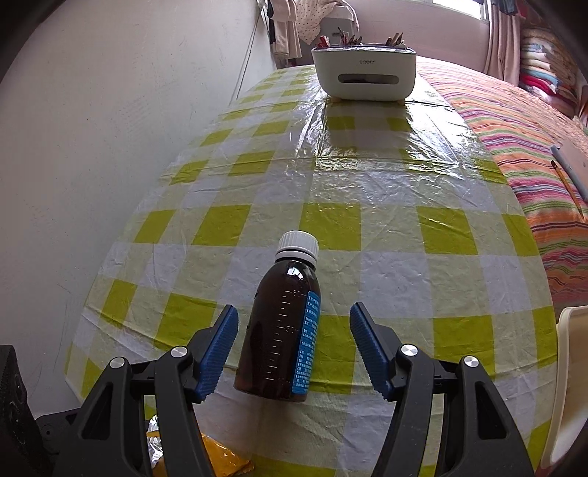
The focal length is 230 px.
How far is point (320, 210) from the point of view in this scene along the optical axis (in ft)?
0.71

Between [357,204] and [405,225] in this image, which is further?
[357,204]

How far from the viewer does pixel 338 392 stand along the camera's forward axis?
12.4 centimetres

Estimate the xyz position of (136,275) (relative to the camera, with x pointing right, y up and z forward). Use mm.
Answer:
(-184, -30, 217)

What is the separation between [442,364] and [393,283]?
95mm

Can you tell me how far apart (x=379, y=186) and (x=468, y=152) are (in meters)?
0.18

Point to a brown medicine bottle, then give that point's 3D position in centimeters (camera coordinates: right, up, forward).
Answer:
(279, 330), at (-0.8, -4.4, 11.8)

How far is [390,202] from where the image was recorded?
207 mm

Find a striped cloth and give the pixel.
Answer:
(533, 146)

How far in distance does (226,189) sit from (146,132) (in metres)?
0.46

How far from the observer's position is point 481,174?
0.680 ft

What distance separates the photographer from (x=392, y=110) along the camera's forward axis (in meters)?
0.33

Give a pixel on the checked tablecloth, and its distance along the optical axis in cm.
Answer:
(386, 227), 19.1 cm

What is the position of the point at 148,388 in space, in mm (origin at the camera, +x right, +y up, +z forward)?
(-55, -53, 61)

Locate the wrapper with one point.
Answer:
[217, 451]

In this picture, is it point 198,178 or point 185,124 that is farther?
point 185,124

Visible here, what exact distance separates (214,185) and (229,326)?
8.97 inches

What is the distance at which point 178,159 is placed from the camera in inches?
14.40

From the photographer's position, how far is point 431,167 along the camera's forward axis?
0.23 meters

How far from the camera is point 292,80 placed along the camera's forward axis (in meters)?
0.56

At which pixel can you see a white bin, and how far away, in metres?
[363, 73], 0.302 metres

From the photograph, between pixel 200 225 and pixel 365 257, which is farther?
pixel 200 225
